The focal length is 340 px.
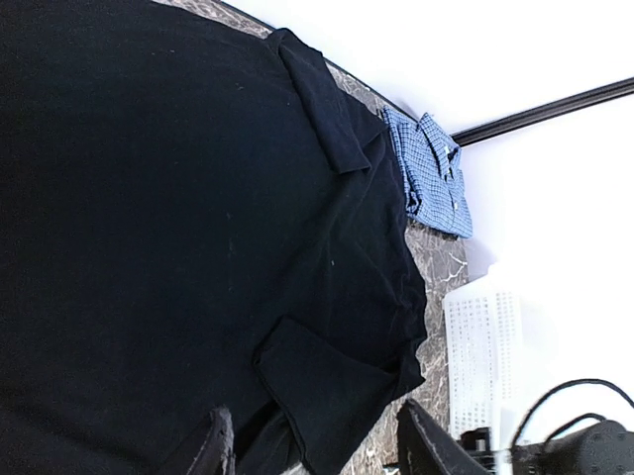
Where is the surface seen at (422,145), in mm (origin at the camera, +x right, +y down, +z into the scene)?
(205, -167, 574)

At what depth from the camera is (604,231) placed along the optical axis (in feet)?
1.842

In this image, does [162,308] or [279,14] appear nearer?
[162,308]

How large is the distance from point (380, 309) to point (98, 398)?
0.326 meters

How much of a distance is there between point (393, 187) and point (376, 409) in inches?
11.84

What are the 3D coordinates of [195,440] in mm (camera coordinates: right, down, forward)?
(-27, 49, 69)

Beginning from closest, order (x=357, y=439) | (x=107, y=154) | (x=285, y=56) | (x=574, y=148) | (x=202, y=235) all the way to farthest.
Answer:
(x=107, y=154), (x=202, y=235), (x=357, y=439), (x=285, y=56), (x=574, y=148)

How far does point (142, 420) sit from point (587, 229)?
86.3cm

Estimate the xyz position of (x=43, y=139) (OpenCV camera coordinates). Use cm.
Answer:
(-18.0, -6.8, 17.4)

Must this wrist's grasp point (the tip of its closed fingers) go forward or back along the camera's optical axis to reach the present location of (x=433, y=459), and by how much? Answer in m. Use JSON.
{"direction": "back", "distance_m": 0.031}

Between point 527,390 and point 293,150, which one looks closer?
point 293,150

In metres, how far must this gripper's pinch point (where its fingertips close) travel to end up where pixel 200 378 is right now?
0.167

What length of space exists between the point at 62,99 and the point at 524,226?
0.869 metres

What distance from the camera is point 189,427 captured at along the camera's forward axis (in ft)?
0.694

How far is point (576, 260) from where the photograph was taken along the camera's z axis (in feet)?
1.991

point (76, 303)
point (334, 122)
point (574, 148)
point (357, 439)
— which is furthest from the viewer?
point (574, 148)

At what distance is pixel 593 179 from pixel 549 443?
65.1 centimetres

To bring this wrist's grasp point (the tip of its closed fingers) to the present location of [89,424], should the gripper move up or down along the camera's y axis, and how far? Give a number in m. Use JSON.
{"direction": "down", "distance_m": 0.064}

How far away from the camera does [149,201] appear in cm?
22.9

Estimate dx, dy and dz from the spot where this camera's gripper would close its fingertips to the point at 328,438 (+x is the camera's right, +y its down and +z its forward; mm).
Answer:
(17, 143, 203)

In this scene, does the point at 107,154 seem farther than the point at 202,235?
No

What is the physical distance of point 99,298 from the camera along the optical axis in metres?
0.190

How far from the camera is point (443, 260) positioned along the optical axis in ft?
1.998

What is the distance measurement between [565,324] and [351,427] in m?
0.616

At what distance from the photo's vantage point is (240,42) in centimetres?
32.5

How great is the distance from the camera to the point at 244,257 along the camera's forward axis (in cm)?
28.3

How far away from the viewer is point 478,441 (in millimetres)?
241
